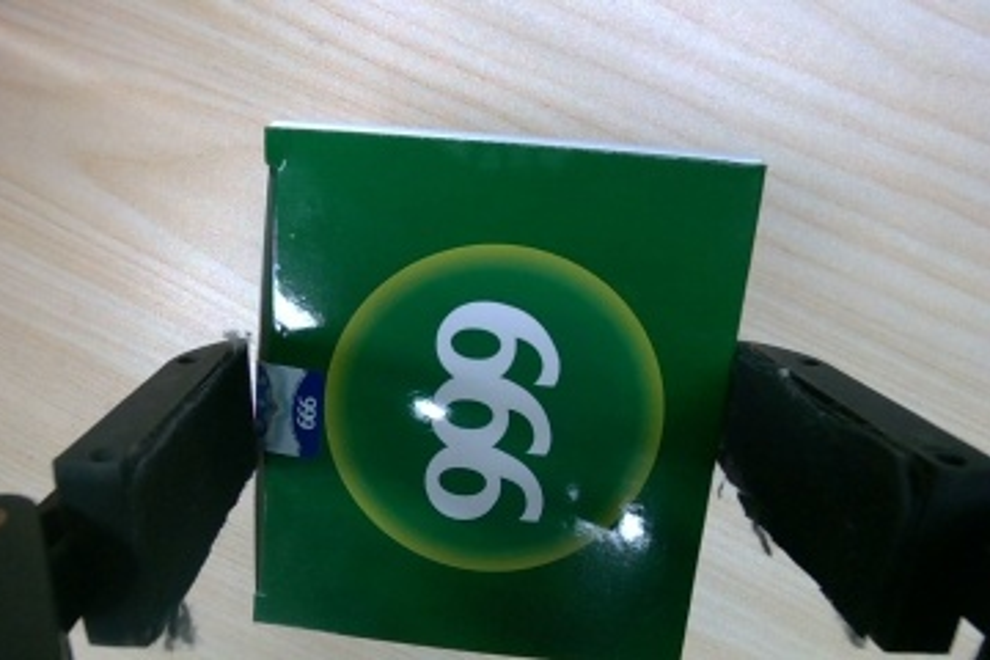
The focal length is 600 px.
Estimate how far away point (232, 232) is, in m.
0.169
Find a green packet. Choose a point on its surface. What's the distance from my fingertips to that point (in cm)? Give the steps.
Where the fingertips would meet: at (478, 364), depth ~ 11.2 cm
Green packet: at (507, 276), depth ~ 8.2 cm
Ahead = object depth - fingertip depth = 8.2 - 11.2 = -3.0 cm
Right of the fingertips ~ 0.2 cm
Down from the fingertips ~ -1.4 cm
Straight-line distance = sqrt(ahead**2 + right**2 + down**2) = sqrt((-3.0)**2 + 0.2**2 + (-1.4)**2) = 3.3 cm
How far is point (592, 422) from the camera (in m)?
0.085
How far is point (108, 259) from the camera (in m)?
0.173
